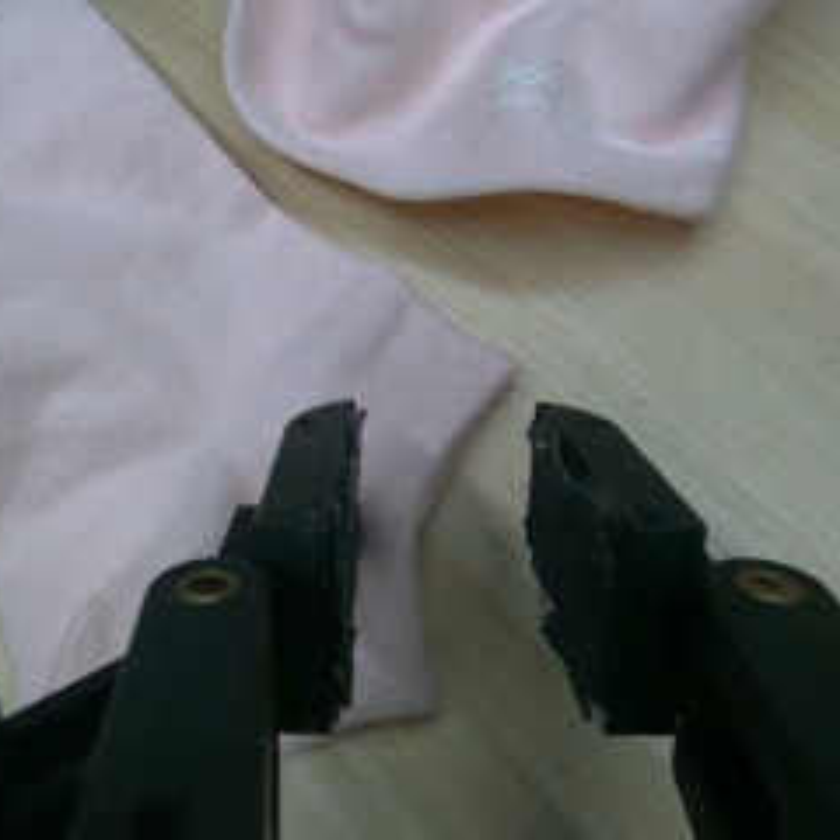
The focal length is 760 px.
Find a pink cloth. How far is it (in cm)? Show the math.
Location: (435, 96)
Endpoints: (239, 108), (740, 108)
Apparent size = 740 - 239 = 501 px
Real size: about 8.9 cm
Depth = focal length * real size / apparent size = 760 * 8.9 / 501 = 13.5 cm
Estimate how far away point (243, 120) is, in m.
0.151
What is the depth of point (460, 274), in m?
0.137
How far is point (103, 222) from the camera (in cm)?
14.1
